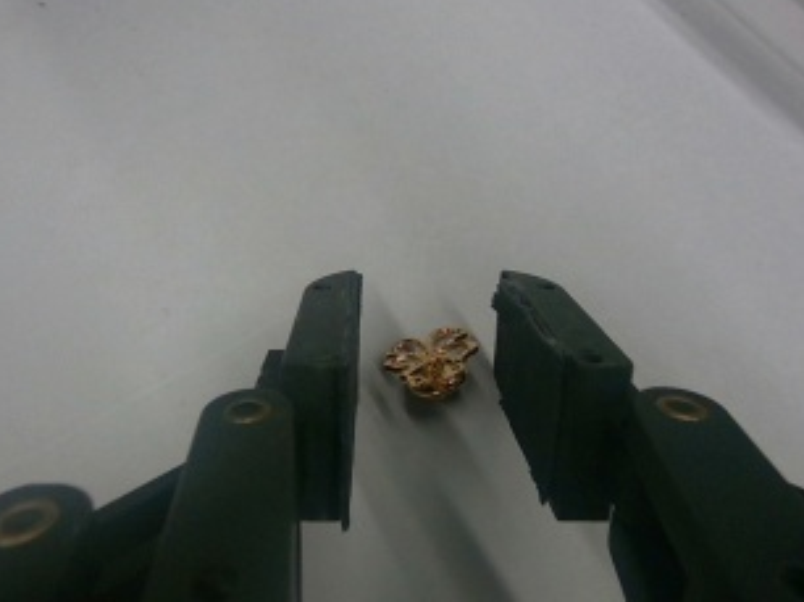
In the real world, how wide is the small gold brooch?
0.016 m
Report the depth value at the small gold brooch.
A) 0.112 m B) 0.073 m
A
